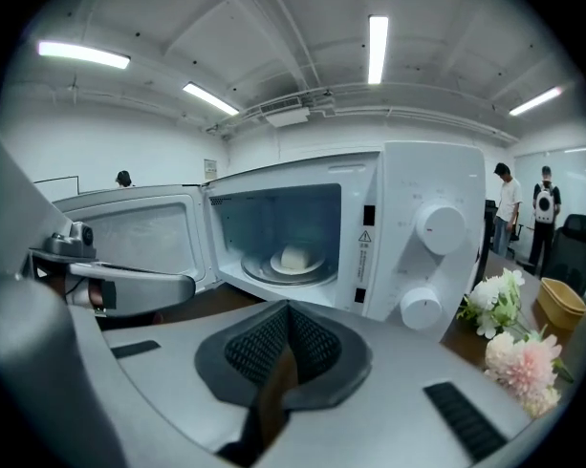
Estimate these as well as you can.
Depth of the spot at pixel x=176, y=169 from the viewer? [inches] Digits only. 101.1
how far away is the spot at pixel x=162, y=202 from the camera in this shot
[inches] Digits only. 8.7
Please determine whether the spot at pixel x=397, y=245 is closer to the camera than the spot at pixel x=296, y=128. Yes.
How far apart are the spot at pixel x=162, y=202 and the spot at pixel x=397, y=245 in real space, point to point? [inches] Digits only. 14.5
